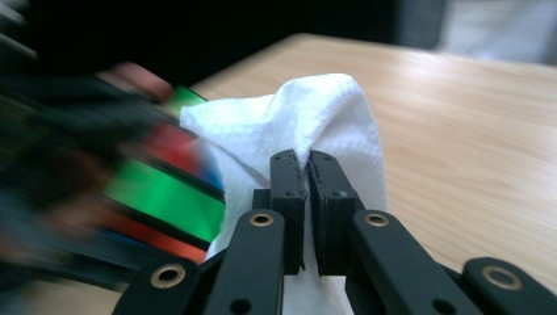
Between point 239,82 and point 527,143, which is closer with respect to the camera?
point 527,143

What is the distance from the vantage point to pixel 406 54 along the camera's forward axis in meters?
0.474

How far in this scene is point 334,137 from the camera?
11.7cm

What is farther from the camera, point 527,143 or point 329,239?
point 527,143

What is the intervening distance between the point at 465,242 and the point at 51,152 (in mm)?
269

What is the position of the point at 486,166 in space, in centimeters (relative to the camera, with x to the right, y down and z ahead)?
(19.6, 0.7, 26.5)

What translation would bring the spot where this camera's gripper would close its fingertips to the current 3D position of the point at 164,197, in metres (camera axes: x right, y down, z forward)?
(-0.056, 0.008, 0.007)

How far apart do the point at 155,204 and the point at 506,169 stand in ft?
0.965

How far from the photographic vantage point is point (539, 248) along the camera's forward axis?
0.200 m

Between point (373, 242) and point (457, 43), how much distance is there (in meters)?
2.384

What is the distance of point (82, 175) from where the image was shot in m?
0.147

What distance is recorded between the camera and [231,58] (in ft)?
3.641

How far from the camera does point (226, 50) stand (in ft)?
3.566

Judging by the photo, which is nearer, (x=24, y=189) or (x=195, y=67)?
(x=24, y=189)

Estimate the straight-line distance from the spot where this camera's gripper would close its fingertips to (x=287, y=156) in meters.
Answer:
0.016

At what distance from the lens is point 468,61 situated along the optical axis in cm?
42.0

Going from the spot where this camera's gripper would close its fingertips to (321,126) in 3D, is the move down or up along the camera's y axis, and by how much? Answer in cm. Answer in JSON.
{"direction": "up", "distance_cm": 2.0}

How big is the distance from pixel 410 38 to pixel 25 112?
179.1cm

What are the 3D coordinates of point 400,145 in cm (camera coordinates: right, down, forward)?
(13.3, -1.4, 30.8)

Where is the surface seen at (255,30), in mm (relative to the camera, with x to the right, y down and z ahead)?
(-88, -522, 1162)

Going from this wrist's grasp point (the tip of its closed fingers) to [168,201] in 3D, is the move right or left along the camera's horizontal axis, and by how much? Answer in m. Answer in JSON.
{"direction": "left", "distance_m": 0.054}

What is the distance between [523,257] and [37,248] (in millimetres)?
278

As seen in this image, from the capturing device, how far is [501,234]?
213mm

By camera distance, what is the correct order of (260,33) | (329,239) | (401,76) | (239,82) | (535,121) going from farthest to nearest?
(260,33) → (239,82) → (401,76) → (535,121) → (329,239)

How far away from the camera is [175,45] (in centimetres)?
93.8

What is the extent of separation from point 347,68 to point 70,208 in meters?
0.435

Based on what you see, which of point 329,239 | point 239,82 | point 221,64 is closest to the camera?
point 329,239
